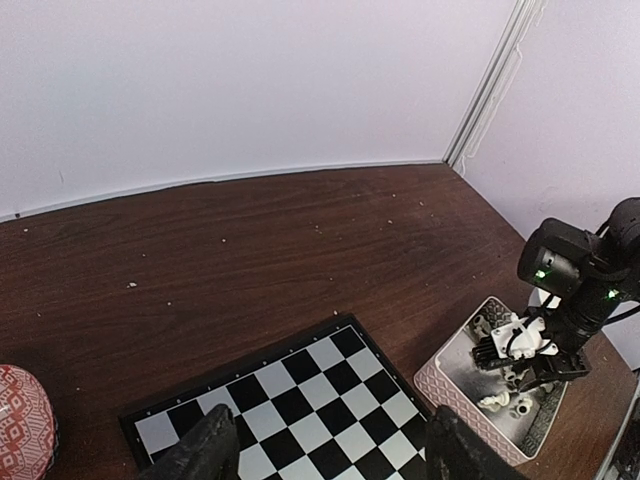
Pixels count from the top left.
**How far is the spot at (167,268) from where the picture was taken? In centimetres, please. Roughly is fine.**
39 centimetres

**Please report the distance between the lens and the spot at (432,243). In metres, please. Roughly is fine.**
0.56 metres

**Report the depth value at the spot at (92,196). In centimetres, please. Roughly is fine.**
45 centimetres

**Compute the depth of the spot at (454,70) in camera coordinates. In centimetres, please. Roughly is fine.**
64 centimetres

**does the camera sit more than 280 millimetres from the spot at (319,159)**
Yes

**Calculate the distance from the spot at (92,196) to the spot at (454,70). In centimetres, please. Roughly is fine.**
76 centimetres

